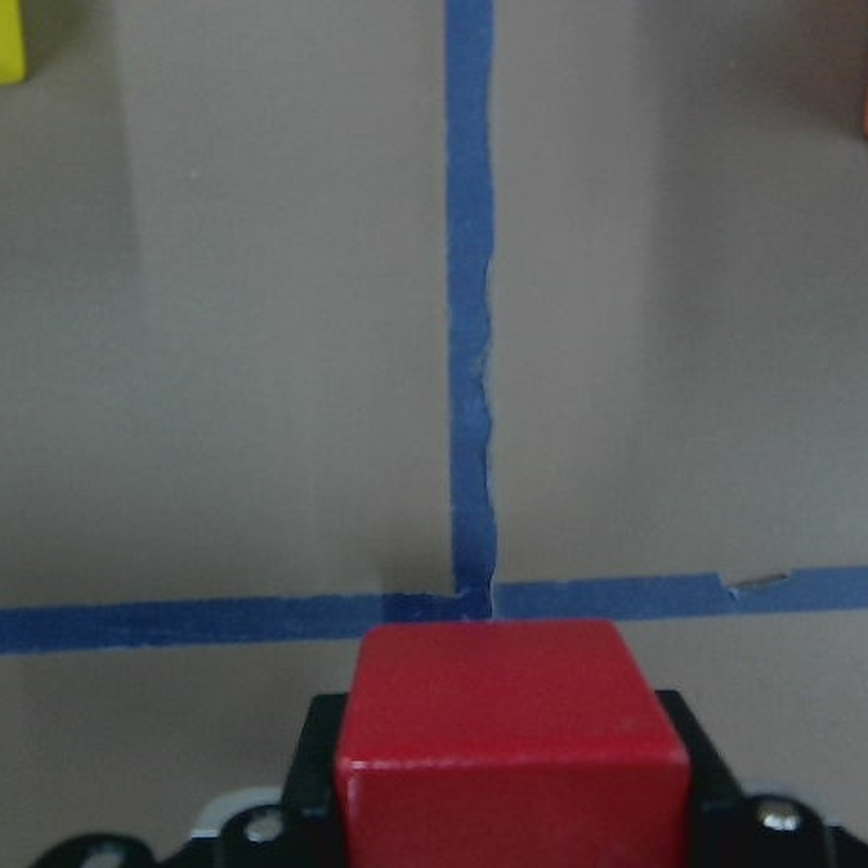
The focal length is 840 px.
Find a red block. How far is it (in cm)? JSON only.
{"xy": [501, 745], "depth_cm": 11.6}
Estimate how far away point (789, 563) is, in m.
0.186
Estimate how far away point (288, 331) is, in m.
0.173
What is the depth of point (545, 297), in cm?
17.6
